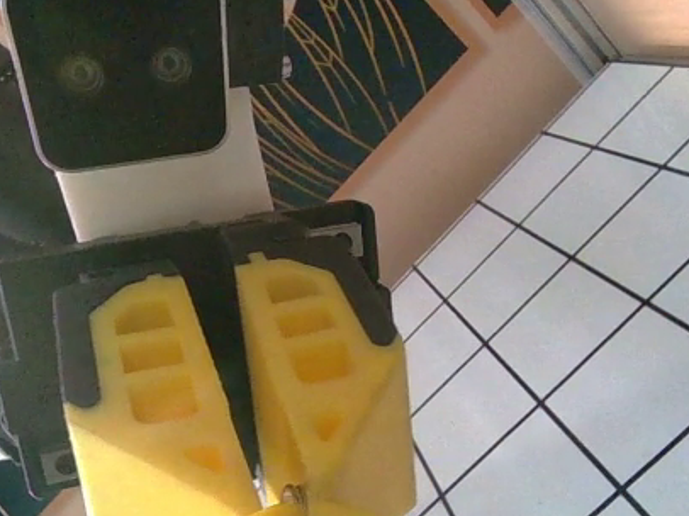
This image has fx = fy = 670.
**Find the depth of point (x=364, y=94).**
The depth is 30.0 inches.

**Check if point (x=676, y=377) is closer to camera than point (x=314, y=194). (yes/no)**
yes

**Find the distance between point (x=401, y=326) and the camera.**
The camera is 27.7 inches from point (x=401, y=326).

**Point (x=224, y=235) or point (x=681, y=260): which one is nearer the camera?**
The closer one is point (x=224, y=235).

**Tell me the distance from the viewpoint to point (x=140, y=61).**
Depth: 5.3 inches.

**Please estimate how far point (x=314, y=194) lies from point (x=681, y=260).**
Somewhere around 16.2 inches.

